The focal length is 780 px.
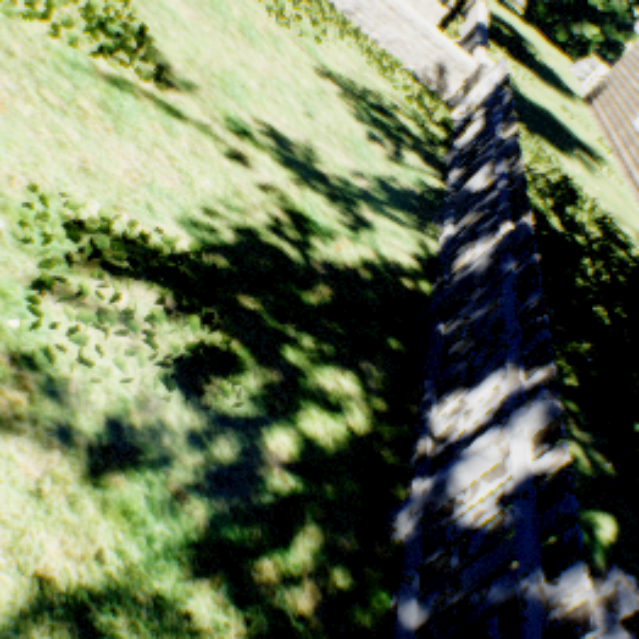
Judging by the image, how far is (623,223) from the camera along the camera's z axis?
17020 millimetres

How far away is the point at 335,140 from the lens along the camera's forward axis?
889cm

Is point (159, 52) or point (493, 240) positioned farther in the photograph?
point (159, 52)

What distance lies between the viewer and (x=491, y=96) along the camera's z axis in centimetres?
1175

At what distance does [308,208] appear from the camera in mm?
7127

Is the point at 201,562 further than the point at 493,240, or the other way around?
the point at 493,240

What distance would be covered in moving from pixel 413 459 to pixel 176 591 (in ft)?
7.05

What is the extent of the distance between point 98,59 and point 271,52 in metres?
3.64

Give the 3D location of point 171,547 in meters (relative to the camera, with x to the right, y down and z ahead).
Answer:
(-0.68, 1.03, 3.61)

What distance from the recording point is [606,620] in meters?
3.35

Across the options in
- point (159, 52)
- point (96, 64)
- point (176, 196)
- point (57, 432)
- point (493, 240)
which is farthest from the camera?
point (159, 52)

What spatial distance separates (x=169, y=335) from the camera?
461cm

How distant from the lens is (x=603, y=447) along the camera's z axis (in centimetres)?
762

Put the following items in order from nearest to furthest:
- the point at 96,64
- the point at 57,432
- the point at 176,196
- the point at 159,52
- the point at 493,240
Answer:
1. the point at 57,432
2. the point at 176,196
3. the point at 96,64
4. the point at 493,240
5. the point at 159,52

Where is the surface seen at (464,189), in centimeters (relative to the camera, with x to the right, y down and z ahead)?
(160, -149, 874)

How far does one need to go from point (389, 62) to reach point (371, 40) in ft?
2.44

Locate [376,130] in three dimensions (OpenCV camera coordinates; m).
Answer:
(0.73, -2.52, 10.20)

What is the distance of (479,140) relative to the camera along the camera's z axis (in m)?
10.4

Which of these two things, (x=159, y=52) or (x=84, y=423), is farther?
(x=159, y=52)

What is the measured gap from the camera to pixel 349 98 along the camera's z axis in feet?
34.2

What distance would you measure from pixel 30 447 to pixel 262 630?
1.34 m

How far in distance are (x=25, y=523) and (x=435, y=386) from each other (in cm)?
322

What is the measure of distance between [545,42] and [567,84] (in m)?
9.45
